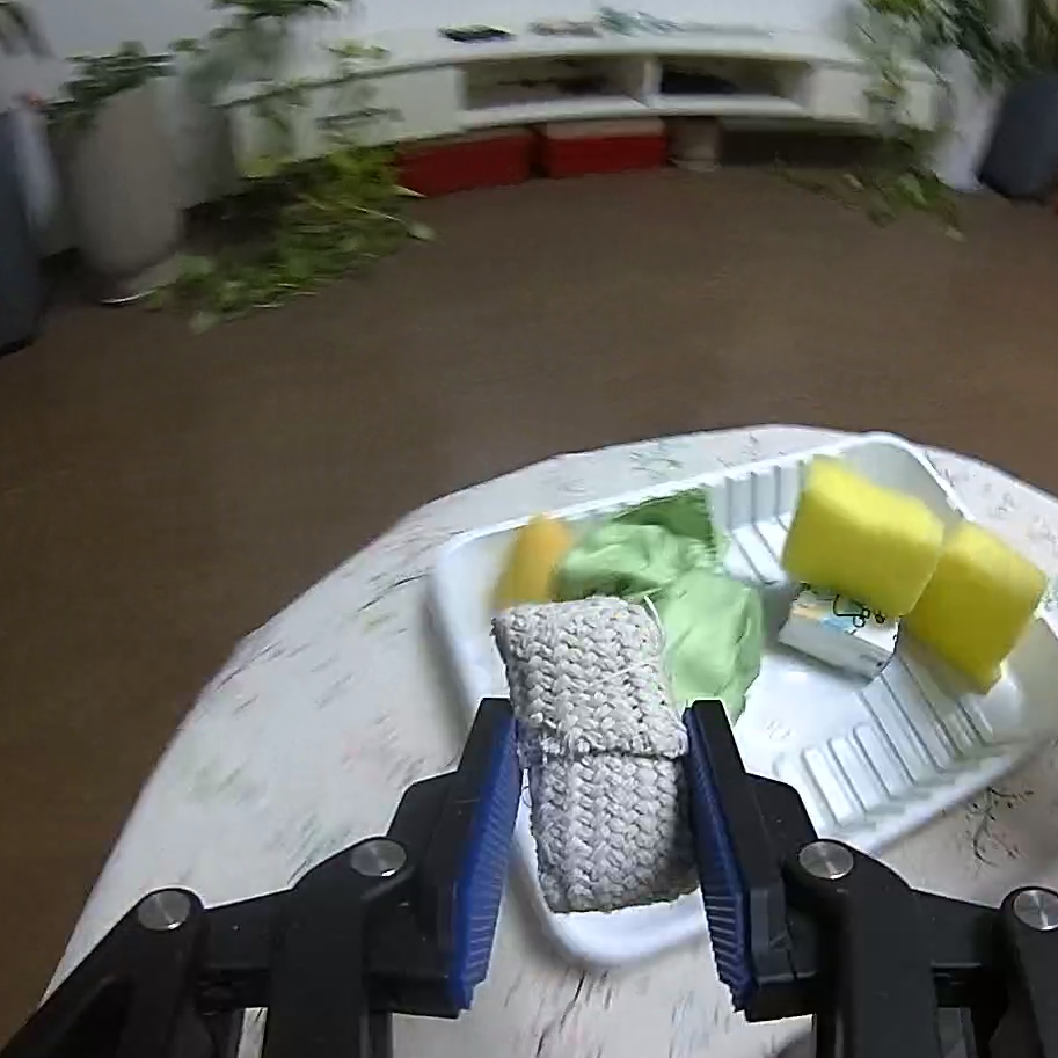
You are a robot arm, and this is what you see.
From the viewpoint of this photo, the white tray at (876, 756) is 291 millimeters away.
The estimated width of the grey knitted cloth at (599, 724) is 26 millimeters.
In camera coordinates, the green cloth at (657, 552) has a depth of 288 millimeters.
